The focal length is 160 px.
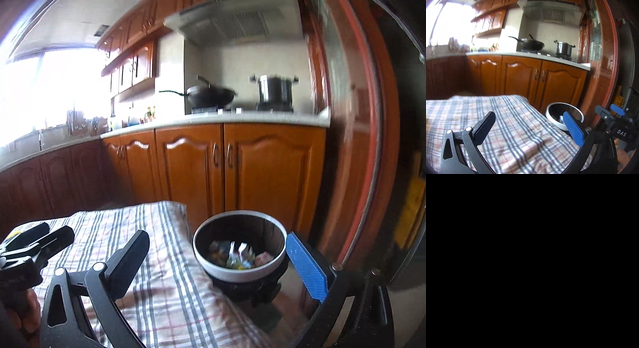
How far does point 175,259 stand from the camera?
11.37 inches

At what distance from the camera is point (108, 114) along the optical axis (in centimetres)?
177.0

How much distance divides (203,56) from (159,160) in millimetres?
1018

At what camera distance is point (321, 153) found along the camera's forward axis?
549 millimetres

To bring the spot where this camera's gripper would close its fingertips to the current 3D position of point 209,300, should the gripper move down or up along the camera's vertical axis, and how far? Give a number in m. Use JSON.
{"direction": "down", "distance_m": 0.138}

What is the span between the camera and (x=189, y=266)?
0.887ft

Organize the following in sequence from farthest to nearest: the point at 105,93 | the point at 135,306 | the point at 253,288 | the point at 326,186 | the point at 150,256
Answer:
the point at 105,93, the point at 326,186, the point at 150,256, the point at 253,288, the point at 135,306

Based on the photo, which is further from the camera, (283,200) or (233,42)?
(233,42)

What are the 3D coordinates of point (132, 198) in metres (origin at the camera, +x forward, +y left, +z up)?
(1.275, 0.729, -0.127)

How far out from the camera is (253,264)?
31.0cm

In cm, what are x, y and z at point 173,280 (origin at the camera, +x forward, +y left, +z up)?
(24.4, 7.6, -16.8)

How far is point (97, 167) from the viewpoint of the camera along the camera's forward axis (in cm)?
131.3

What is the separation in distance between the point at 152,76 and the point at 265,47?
3.182 ft

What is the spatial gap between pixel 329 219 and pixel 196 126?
0.76m

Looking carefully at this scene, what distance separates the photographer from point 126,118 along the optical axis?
1792mm

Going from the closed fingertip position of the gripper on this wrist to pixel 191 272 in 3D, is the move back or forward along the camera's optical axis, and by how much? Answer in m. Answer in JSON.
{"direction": "forward", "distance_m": 0.128}

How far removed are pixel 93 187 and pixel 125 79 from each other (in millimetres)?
1160

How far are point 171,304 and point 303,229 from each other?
68.3 centimetres

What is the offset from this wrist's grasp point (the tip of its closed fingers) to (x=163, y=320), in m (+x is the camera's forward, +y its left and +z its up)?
(0.038, 0.078, -0.160)

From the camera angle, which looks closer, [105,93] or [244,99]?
[244,99]

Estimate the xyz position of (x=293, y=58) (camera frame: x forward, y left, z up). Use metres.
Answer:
(0.851, -0.566, 0.919)

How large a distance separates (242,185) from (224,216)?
1.213ft

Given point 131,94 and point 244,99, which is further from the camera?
point 131,94

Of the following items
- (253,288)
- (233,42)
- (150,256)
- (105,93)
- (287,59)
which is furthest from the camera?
(105,93)

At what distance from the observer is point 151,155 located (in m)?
0.99

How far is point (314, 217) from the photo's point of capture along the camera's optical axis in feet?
2.32

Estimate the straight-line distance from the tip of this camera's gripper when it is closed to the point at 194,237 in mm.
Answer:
224
